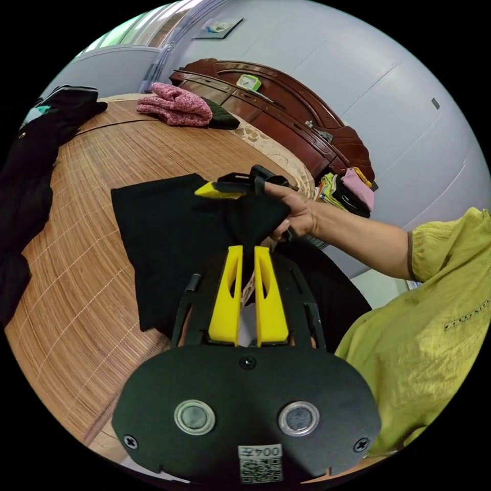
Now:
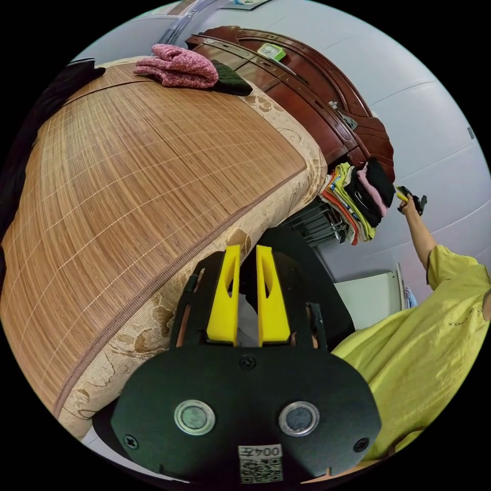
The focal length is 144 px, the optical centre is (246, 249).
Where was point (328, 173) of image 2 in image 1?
[316, 185]
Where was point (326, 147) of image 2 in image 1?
[310, 163]
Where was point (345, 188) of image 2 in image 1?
[333, 195]
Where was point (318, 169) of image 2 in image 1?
[307, 184]
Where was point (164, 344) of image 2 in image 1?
hidden
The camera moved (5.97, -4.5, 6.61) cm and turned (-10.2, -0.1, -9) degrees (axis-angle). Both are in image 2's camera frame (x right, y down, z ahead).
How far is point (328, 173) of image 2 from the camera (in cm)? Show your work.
Match in image 1: (316, 185)
Lens distortion: too large to triangulate
Depth by eye ≈ 66.3 cm
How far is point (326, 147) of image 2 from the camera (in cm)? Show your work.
Match in image 1: (310, 163)
Lens distortion: too large to triangulate
Depth by eye ≈ 58.8 cm
